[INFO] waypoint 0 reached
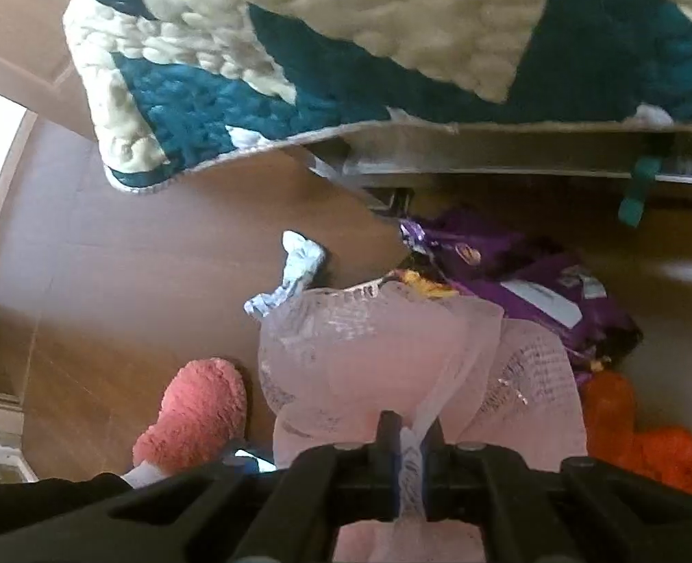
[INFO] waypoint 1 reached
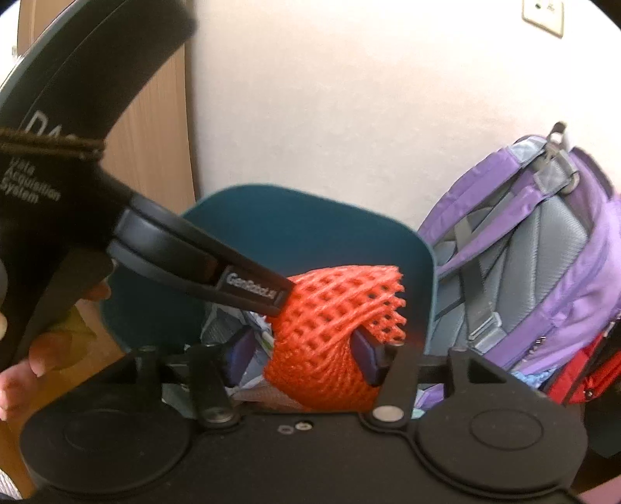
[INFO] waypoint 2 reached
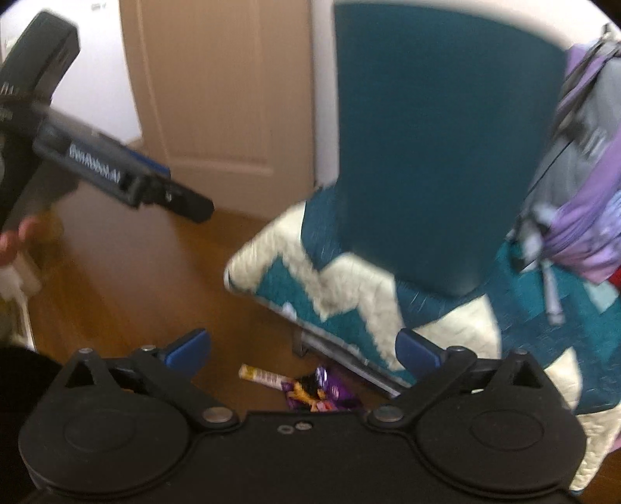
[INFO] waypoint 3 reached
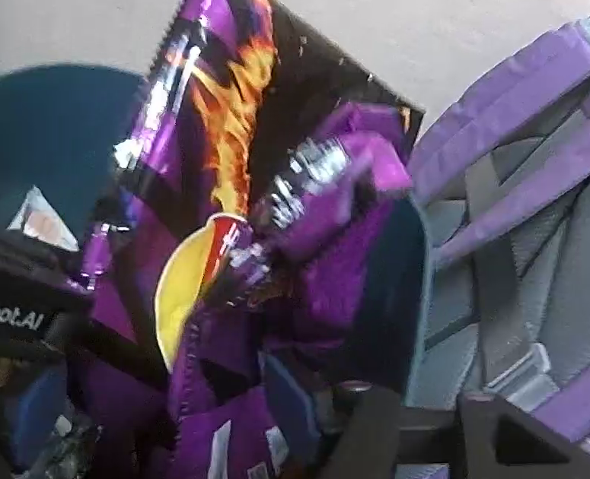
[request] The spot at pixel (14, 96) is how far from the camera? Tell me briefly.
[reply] The camera is 256 millimetres from the spot at pixel (14, 96).
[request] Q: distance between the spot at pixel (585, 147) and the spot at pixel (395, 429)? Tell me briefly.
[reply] Best guess: 282 millimetres.
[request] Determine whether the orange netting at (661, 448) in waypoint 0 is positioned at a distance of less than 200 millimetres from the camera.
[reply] No
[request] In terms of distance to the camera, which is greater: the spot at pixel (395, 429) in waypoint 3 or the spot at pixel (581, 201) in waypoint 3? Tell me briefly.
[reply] The spot at pixel (581, 201) in waypoint 3 is deeper.
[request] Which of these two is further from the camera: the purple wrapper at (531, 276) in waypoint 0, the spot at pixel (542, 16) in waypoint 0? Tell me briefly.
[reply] The purple wrapper at (531, 276) in waypoint 0.
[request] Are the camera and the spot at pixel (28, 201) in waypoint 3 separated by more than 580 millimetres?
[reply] No
